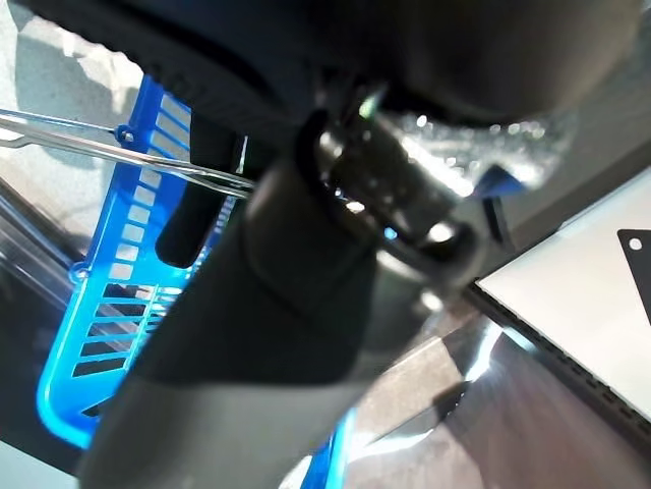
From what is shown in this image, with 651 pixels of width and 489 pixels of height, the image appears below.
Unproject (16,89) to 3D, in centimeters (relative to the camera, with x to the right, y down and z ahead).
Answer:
(-42.9, -23.9, 40.7)

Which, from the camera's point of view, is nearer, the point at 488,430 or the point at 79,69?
the point at 79,69

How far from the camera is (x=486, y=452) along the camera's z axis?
59.5 cm

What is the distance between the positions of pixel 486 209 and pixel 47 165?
2.215ft

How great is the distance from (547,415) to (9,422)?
86.4 cm

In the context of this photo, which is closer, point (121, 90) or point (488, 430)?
point (121, 90)

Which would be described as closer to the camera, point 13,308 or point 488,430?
point 13,308

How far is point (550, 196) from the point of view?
0.499 metres

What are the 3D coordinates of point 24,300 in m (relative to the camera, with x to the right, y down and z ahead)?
(-0.407, 0.048, 0.406)

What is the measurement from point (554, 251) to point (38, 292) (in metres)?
0.785

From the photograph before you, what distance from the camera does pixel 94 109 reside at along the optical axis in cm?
43.9

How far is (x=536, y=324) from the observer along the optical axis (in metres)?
0.461

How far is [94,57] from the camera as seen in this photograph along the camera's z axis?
417 mm

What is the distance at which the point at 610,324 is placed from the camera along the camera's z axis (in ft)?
1.314

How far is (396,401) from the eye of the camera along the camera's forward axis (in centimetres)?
63.8

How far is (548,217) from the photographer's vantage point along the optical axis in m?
0.520

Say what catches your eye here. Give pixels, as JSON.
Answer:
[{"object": "wire handle", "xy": [122, 153]}]

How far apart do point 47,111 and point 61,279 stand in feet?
0.786
